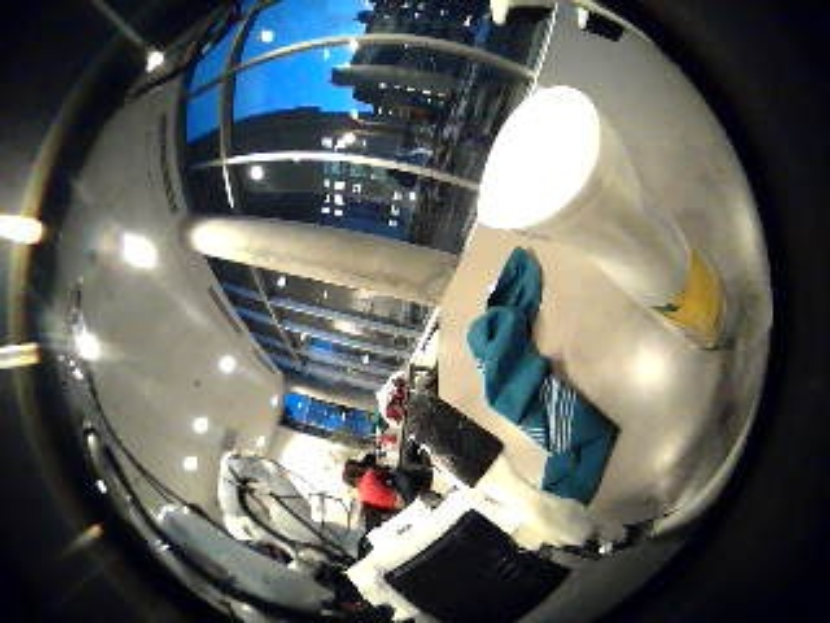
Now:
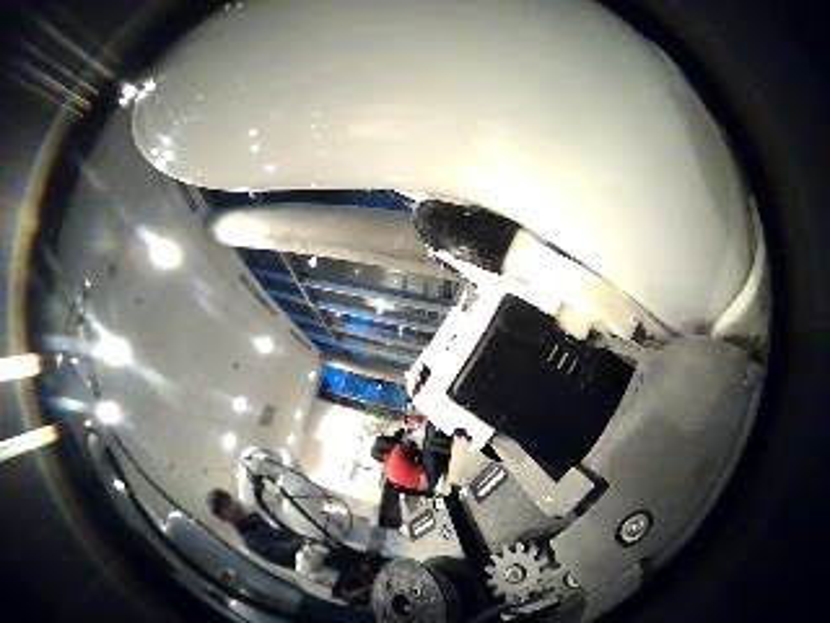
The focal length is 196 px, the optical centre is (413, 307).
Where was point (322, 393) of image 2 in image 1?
[285, 420]
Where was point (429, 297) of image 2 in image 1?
[396, 320]
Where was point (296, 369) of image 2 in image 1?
[259, 393]
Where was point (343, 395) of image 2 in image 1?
[307, 423]
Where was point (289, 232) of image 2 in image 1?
[266, 246]
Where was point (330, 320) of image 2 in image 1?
[296, 342]
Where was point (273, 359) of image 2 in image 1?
[236, 380]
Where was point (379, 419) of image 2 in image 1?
[345, 447]
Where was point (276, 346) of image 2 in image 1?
[239, 367]
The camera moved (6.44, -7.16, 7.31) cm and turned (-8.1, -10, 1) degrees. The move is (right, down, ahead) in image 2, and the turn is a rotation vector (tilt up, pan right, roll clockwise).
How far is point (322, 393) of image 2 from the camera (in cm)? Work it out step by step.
Same point in image 1: (285, 420)
Lens distortion: too large to triangulate
Estimated depth ≈ 630.0 cm
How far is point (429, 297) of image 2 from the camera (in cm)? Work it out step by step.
Same point in image 1: (396, 320)
Lens distortion: small
Corrected for the turn = (396, 320) rotated by (8.1, 10, -1) degrees = (430, 292)
Shift in y = 292 − 297 = -5 px, too small to triangulate
Estimated depth ≈ 379.9 cm
